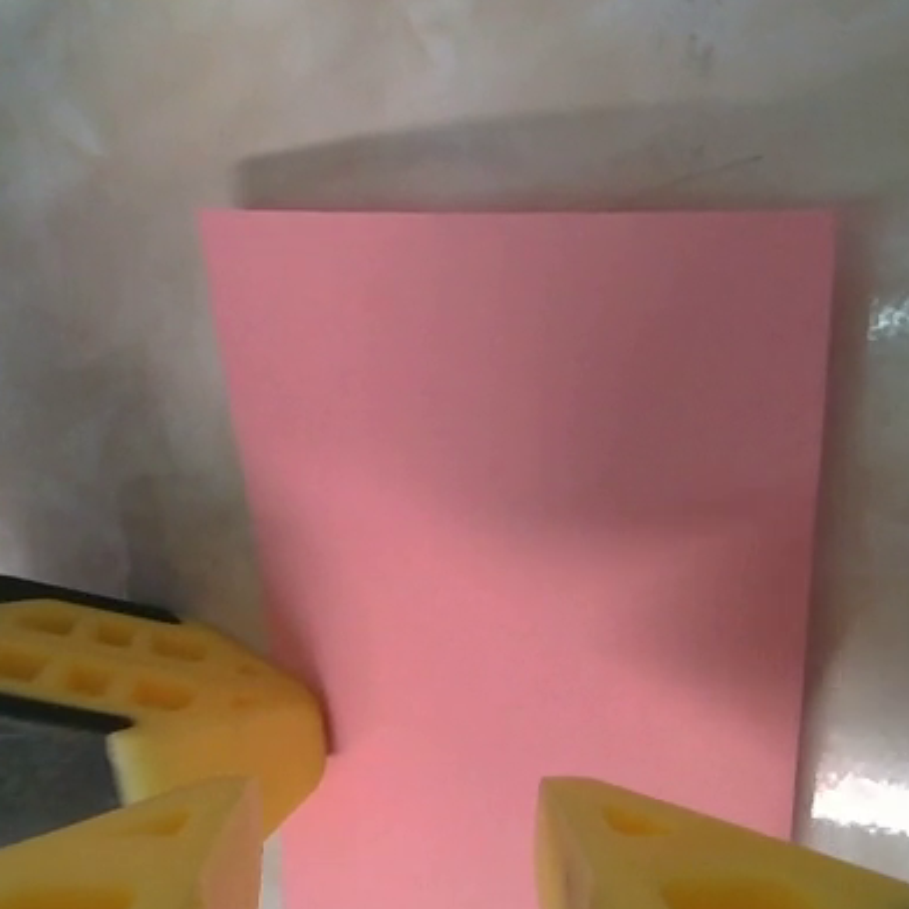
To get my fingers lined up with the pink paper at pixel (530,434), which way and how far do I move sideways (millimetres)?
17 mm right.
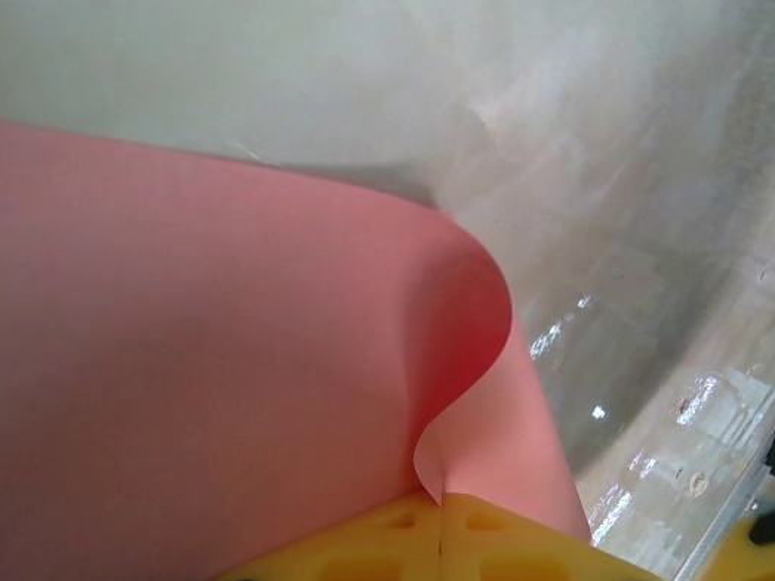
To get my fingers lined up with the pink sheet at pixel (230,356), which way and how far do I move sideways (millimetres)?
20 mm left.
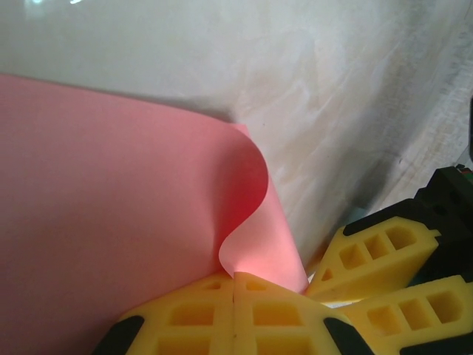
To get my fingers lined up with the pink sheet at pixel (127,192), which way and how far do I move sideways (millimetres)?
20 mm left.
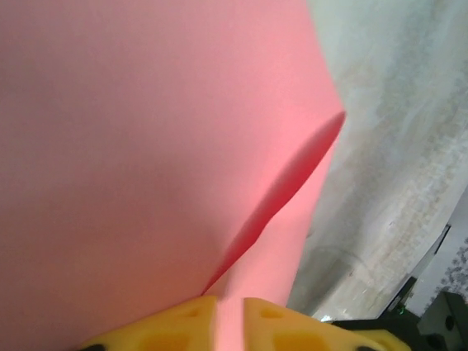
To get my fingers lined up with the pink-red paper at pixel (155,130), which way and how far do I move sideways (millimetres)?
14 mm left.
